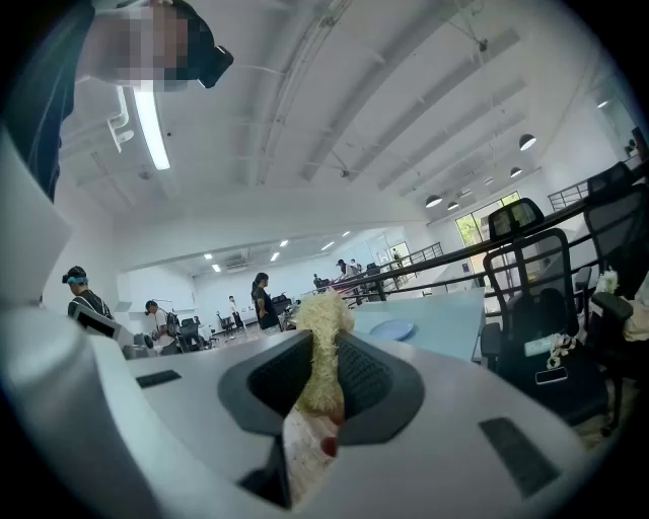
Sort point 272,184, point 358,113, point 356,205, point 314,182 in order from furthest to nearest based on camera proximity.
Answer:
point 356,205 > point 314,182 > point 272,184 > point 358,113

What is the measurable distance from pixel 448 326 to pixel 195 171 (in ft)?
12.19

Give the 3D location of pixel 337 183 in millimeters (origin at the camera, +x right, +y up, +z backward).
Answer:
(376, 2002, -4209)

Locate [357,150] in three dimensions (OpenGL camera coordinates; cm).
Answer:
(80.3, 246.9, -323.2)

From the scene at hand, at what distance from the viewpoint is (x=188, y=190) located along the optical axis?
2.26m

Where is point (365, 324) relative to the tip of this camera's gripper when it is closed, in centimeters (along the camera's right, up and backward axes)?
(30.2, -46.7, -89.8)

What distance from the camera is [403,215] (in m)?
5.39

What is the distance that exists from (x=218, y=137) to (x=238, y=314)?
20.393 ft

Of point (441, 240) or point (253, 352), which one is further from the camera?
point (441, 240)

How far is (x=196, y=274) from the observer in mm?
5253

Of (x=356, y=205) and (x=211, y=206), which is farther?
(x=356, y=205)

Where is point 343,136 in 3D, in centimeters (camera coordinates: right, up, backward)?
(39.2, 240.2, -268.0)

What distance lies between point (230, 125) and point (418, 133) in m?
4.04

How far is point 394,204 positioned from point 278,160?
4.49 metres

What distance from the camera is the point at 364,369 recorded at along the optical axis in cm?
6.9

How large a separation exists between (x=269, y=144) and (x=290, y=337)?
279.4 cm

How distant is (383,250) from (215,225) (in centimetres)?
563.0

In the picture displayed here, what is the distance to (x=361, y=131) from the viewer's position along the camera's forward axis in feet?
8.72

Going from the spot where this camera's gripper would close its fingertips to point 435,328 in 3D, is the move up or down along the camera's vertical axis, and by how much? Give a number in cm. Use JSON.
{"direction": "down", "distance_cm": 31.7}

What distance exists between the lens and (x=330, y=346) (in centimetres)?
9.4

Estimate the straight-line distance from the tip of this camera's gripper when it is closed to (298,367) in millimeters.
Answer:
33

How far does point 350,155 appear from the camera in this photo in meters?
3.35

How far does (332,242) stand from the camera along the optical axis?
5944 millimetres

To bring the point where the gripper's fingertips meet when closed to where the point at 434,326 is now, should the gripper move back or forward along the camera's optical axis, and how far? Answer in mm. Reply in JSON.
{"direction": "forward", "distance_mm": 505}

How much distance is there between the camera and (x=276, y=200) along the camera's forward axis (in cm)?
308.0

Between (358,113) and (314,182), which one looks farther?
(314,182)

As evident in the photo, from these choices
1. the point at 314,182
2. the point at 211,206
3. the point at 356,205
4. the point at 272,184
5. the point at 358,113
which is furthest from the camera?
the point at 356,205
